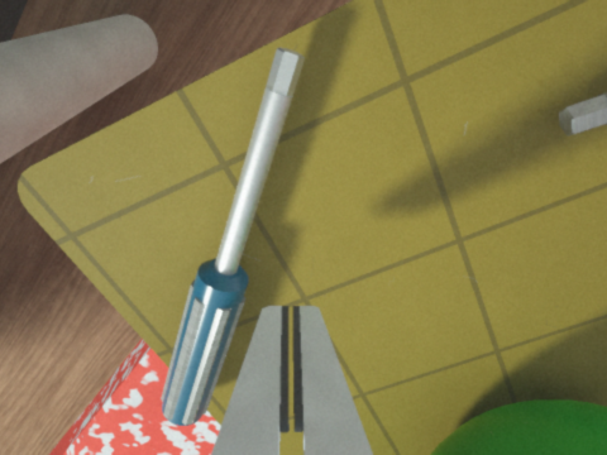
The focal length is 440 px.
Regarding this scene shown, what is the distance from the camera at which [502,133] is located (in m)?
0.128

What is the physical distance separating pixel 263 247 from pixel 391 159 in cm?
5.0

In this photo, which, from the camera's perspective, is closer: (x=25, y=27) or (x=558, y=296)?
(x=558, y=296)

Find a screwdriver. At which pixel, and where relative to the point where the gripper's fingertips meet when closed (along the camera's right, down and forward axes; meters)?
(224, 273), offset (-0.021, -0.010, 0.008)

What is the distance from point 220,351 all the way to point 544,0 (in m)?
0.141

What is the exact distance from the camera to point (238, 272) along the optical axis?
5.50 inches

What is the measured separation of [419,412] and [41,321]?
3.561ft

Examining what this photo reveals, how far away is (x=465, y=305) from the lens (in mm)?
161

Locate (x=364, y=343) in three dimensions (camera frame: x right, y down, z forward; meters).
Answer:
(0.024, 0.045, 0.169)

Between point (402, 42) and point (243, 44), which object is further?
point (243, 44)

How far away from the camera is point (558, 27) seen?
0.375ft

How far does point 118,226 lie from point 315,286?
69 millimetres

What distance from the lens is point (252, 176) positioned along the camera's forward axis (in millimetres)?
120

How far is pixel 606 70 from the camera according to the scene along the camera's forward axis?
0.120 meters

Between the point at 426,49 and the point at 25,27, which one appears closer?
the point at 426,49

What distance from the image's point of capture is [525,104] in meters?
0.124

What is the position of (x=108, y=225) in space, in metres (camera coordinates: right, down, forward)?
(-0.063, -0.001, 0.141)

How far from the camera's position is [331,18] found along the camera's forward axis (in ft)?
0.368
